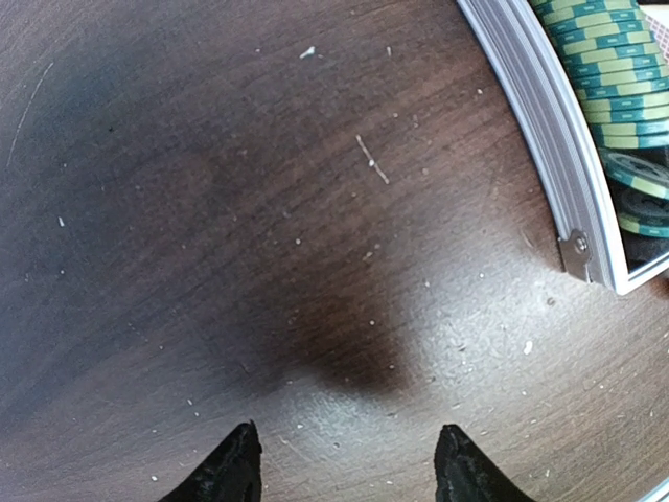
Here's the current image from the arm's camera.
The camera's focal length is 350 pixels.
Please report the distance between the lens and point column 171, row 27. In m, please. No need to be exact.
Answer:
0.11 m
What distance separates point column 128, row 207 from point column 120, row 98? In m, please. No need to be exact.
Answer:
0.04 m
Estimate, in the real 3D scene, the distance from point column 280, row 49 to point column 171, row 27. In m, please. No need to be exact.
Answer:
0.05 m
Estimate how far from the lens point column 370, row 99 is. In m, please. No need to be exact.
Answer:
0.11 m
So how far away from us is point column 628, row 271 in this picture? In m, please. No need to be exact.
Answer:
0.08 m
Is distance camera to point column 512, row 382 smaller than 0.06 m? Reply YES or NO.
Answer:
NO
